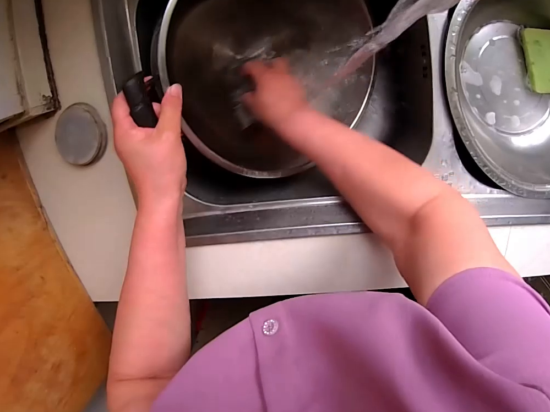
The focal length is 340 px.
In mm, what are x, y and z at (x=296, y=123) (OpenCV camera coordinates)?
(25, -101, 402)

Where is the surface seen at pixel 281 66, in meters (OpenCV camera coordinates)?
(0.008, -0.197, 0.445)

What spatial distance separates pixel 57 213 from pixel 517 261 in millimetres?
689

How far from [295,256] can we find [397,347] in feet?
0.85

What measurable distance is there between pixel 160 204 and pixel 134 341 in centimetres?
14.2

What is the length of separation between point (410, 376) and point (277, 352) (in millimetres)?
120

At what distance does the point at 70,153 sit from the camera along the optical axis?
38.3 cm

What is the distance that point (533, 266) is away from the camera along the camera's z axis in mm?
399

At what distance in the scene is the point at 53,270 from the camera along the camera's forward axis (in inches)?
17.26

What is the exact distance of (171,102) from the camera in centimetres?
30.6

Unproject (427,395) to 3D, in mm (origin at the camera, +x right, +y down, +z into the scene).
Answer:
(79, 94, 140)

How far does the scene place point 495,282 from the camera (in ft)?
0.61

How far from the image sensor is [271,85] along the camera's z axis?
42.7cm

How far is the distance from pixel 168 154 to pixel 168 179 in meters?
0.02

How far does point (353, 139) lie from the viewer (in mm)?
355

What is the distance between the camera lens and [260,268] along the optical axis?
0.44 metres

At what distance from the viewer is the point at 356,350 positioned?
0.634ft

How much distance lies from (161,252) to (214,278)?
15.6cm
